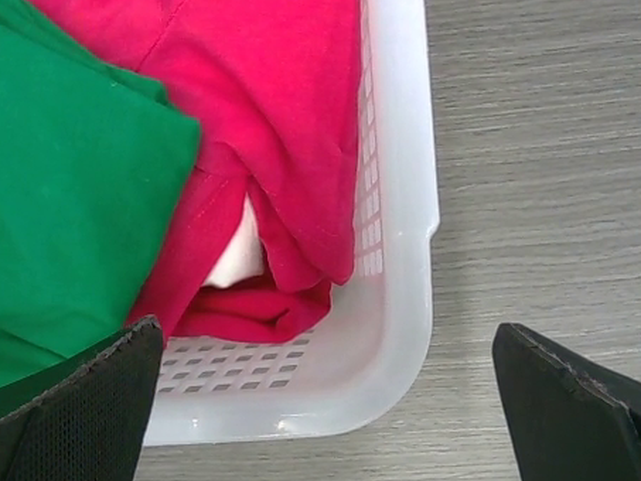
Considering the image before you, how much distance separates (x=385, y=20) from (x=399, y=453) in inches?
7.72

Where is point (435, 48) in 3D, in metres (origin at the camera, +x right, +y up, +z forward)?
(0.058, 0.097, 0.281)

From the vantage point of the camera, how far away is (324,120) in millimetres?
202

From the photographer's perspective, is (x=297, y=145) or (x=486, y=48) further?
(x=486, y=48)

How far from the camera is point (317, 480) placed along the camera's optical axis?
0.271 meters

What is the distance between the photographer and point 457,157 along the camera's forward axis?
27.5 centimetres

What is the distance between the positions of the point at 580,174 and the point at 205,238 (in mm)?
179

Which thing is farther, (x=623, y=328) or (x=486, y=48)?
(x=486, y=48)

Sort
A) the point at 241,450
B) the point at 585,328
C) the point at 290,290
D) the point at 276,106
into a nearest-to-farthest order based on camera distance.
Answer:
the point at 276,106 → the point at 290,290 → the point at 585,328 → the point at 241,450

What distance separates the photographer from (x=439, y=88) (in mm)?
279

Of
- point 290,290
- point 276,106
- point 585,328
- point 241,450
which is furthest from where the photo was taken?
point 241,450

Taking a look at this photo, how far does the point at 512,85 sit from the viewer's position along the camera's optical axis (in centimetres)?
27.4

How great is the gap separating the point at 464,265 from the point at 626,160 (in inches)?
3.64

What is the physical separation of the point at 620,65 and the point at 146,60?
0.718 ft

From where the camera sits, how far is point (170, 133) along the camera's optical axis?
190mm

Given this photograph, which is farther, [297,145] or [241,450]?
[241,450]

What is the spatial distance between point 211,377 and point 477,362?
132 millimetres

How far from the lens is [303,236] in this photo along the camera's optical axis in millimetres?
226

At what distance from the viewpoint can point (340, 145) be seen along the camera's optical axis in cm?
20.6

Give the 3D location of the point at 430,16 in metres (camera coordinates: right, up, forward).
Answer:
(0.056, 0.114, 0.283)

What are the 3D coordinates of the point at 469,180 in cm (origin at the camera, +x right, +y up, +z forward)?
(7.3, 3.0, 27.3)

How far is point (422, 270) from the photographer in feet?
0.563

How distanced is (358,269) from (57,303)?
116 mm
